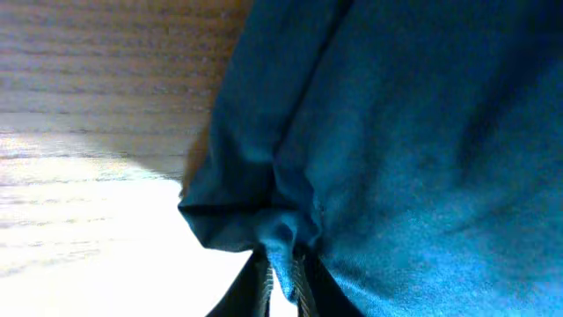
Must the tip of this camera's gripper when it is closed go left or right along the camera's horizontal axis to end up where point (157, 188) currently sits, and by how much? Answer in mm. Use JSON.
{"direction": "left", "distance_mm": 36}

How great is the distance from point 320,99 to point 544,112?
0.227ft

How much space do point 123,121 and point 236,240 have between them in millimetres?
50

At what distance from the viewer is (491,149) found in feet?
0.299

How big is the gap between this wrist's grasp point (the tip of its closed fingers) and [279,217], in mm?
15

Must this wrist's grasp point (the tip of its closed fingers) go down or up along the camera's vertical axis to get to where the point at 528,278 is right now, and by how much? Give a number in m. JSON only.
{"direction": "down", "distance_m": 0.019}

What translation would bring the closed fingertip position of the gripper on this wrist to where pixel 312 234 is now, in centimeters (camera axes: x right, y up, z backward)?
(1.1, 0.7, -0.7)

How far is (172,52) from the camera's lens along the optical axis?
0.062 metres

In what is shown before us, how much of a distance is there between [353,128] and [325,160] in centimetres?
1.3

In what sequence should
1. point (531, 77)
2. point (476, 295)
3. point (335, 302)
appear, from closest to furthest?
1. point (335, 302)
2. point (531, 77)
3. point (476, 295)

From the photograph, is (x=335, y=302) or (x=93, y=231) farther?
(x=93, y=231)

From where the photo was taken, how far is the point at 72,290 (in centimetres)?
10.7

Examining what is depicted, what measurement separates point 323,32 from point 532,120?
7.2 cm

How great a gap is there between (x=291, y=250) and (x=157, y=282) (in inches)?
2.35

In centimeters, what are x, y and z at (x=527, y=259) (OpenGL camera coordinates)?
(10.3, -4.2, -11.9)

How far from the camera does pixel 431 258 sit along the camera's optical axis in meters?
0.115

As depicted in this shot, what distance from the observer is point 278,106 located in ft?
0.255

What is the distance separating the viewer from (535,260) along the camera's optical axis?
12.0cm

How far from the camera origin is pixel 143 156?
0.252 feet

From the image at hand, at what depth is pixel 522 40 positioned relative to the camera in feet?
0.247

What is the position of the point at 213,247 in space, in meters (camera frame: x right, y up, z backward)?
(-0.024, -0.030, -0.096)

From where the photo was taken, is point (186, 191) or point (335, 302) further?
point (186, 191)

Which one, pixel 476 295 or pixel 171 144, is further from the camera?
pixel 476 295

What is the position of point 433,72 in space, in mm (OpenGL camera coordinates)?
(41, 24, -78)

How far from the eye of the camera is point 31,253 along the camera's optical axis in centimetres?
9.1

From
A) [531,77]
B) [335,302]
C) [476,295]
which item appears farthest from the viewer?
[476,295]

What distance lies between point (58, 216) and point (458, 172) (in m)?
0.126
